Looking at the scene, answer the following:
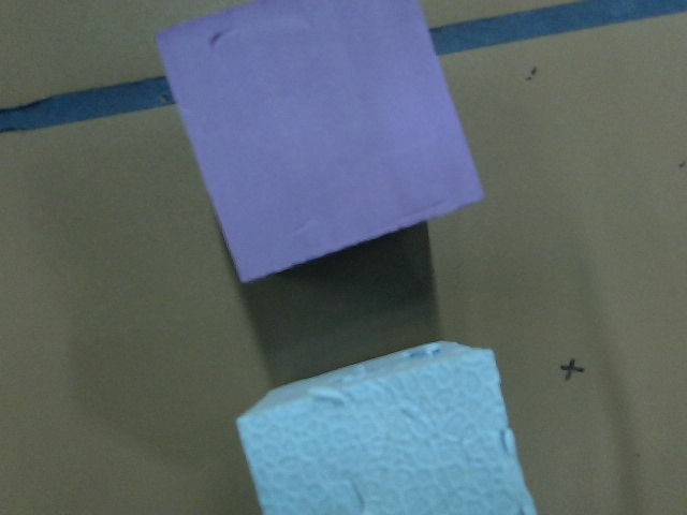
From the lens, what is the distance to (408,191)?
113mm

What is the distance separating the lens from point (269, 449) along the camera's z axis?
0.109m

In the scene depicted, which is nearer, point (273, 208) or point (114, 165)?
point (273, 208)

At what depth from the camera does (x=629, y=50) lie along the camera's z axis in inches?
7.07

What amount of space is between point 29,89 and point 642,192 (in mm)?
216

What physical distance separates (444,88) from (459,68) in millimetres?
70

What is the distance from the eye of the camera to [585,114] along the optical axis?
0.178m

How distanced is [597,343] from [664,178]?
65 mm

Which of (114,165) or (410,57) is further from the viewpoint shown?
(114,165)

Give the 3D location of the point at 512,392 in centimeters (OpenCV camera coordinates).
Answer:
(6.0, 4.9, 17.7)

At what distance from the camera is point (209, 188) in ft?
0.363

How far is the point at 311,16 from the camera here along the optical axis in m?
0.111

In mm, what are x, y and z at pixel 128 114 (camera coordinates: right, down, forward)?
(-73, -48, 167)

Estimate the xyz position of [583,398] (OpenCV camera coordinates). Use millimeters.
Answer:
(86, 51, 178)

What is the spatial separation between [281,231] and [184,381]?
0.085 meters

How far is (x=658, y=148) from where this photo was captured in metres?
0.180

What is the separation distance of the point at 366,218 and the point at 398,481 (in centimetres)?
5.8

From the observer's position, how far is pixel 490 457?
0.354 feet

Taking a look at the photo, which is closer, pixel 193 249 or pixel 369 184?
pixel 369 184

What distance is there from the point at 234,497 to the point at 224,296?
0.069 meters

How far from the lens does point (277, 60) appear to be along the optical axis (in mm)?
111
